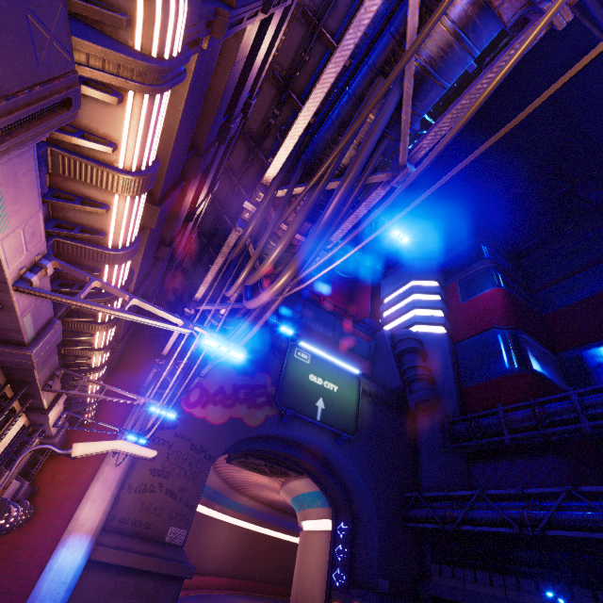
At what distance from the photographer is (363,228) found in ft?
11.2

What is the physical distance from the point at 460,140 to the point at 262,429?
6479cm

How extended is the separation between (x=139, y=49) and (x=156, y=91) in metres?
0.39

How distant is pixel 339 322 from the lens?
1304 inches

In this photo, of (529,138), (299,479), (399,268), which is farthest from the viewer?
(529,138)

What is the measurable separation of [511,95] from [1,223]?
236ft

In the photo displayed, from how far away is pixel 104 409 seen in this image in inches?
716

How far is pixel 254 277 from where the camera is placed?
607 cm

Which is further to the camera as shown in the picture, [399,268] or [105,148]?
[399,268]

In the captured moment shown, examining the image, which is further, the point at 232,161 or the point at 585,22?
the point at 585,22

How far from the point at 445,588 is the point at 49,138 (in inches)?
1142

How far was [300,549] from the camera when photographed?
103 ft

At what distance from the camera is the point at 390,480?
79.8ft

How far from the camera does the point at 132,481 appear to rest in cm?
1568

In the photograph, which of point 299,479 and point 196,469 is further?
point 299,479

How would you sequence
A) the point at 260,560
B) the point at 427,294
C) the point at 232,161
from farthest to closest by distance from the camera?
1. the point at 260,560
2. the point at 427,294
3. the point at 232,161

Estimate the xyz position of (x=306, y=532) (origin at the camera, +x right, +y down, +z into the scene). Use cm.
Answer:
(52, 2323, 3028)

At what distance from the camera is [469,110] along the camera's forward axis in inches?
101

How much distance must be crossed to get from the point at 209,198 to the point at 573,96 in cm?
6195

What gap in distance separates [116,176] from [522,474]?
1163 inches

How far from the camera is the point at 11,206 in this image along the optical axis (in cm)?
315

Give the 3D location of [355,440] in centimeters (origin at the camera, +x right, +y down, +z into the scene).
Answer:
(438, 1123, 2436)

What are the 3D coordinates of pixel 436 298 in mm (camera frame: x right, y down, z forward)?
(17293, -422, 38562)
